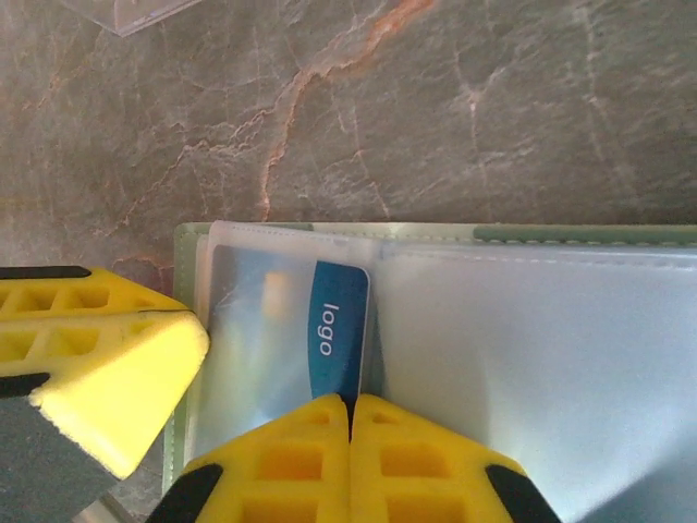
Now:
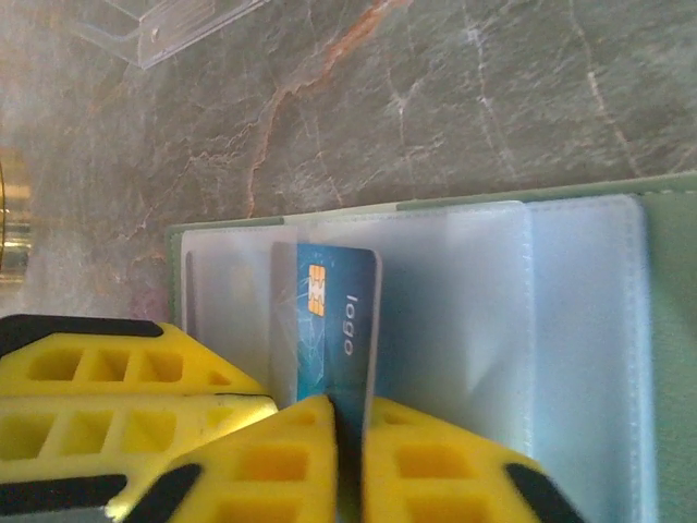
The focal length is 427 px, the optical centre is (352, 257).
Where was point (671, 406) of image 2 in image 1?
out of view
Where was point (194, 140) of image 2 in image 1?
[189, 125]
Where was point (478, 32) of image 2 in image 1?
[589, 11]
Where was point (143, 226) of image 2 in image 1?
[125, 222]
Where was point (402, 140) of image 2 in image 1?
[474, 143]
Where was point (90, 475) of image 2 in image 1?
moved
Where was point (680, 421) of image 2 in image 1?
out of view
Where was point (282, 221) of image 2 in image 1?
[311, 228]
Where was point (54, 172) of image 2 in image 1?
[12, 152]
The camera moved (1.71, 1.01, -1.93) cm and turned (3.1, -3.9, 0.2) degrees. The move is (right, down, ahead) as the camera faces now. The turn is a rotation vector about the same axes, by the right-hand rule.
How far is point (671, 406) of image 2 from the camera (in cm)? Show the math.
In image 1: out of view, so can't triangulate
Depth ≈ 6.6 cm
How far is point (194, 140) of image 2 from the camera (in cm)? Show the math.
In image 1: (189, 125)
Lens distortion: small
Corrected for the turn = (189, 125) rotated by (-3.1, 3.9, -0.2) degrees = (223, 153)
Shift in x = 223 - 194 = 29 px
Pixels from centre = 223 - 352 = -129 px
Depth = (focal length * move right - pixels from centre * move ahead) / shift = (427 * 1.71 - (-129) * (-1.93)) / 29 = (730.17 - 248.97) / 29 = 481.2 / 29 = 16.6 cm
